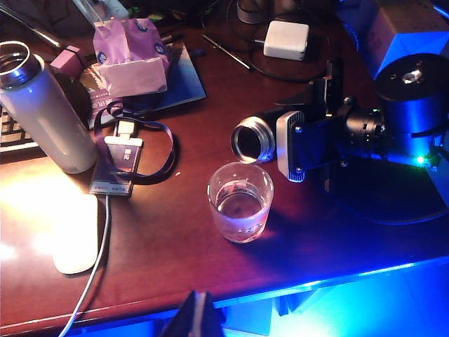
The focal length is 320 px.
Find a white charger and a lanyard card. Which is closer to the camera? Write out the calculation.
White charger: pixel (286, 38), depth ≈ 61.1 cm
Lanyard card: pixel (119, 158), depth ≈ 50.9 cm
Compare the depths: 50.9 < 61.1
Answer: lanyard card
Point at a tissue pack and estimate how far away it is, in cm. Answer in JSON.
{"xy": [130, 53], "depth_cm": 50.6}
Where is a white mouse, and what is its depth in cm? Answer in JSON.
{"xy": [76, 235], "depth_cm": 44.1}
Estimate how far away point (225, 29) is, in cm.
67.2
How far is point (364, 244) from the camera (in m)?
0.437
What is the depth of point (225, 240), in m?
0.443
